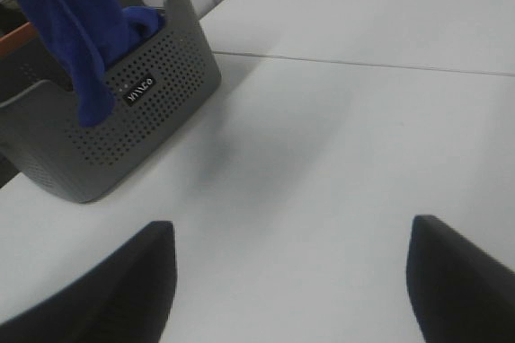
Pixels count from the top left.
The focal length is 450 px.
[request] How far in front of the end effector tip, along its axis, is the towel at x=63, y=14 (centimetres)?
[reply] 32.5 cm
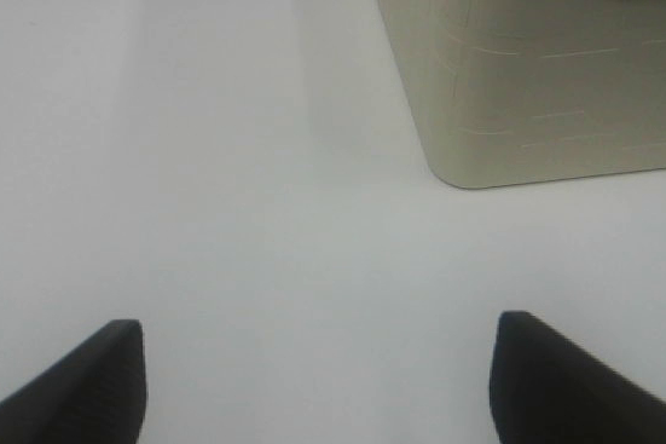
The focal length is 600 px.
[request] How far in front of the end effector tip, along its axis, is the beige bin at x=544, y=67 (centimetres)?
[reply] 24.4 cm
